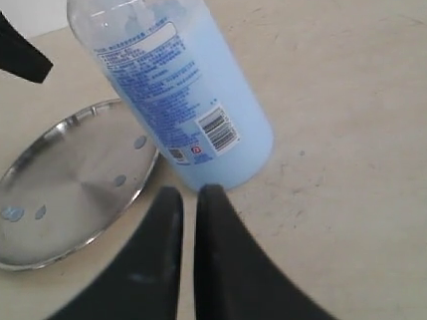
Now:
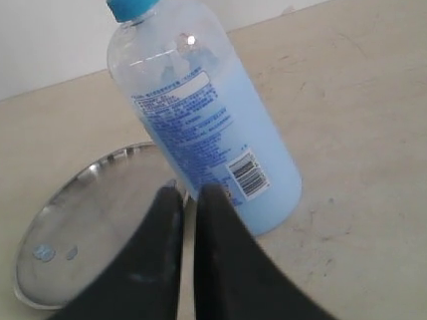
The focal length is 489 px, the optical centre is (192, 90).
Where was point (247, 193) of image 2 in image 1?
[217, 148]
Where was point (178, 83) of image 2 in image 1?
[143, 35]
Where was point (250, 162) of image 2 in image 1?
[220, 117]
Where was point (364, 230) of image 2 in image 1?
[335, 182]
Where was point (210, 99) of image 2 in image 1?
[177, 51]
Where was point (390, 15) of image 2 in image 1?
out of view
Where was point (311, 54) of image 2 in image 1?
[283, 6]
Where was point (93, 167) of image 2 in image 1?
[60, 126]
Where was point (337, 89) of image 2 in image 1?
[310, 41]
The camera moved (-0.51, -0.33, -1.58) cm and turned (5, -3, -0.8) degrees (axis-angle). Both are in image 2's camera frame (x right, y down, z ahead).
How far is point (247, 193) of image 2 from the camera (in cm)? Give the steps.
In image 1: (217, 148)
Lens distortion: small
Corrected for the turn = (217, 148) rotated by (-5, 3, 0.8) degrees = (242, 193)
Disparity in x = 242 - 247 = -5 px, too small to triangulate
Depth ≈ 36.4 cm
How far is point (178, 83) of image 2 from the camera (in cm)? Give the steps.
In image 1: (143, 35)
Lens distortion: small
Corrected for the turn = (143, 35) rotated by (-5, 3, 0.8) degrees = (169, 78)
Disparity in x = 169 - 178 = -9 px, too small to triangulate
Depth ≈ 32.1 cm
